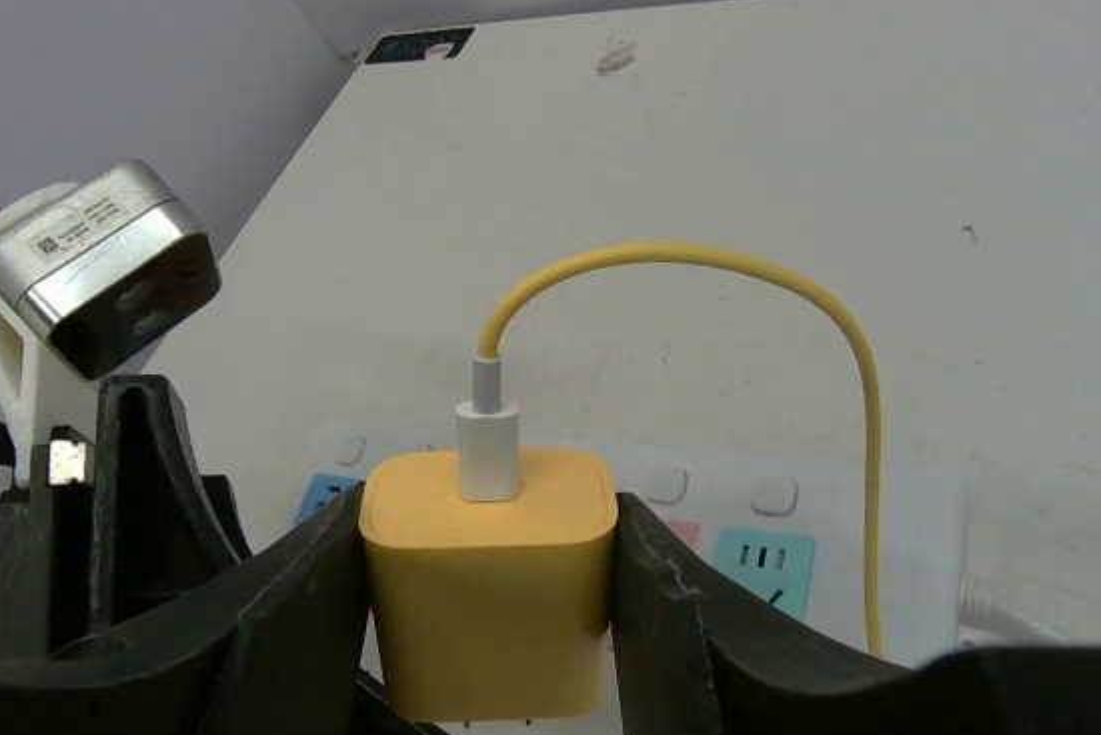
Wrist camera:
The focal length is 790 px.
[request] From the camera's view, which side of the square yellow plastic plug should you push, right or left, to slide it toward the white power strip?
[reply] Left
[request] Looking at this photo, which side of the square yellow plastic plug holds the white power strip, right or left?
[reply] Right
[request] If you moved straight from the lens to each object at the same pace, which trip, to the white power strip or the square yellow plastic plug, would be slower?
[reply] The white power strip
[request] Lowering the maximum range of a depth filter until one of the white power strip or the square yellow plastic plug is dropped, which goes first?
[reply] The white power strip
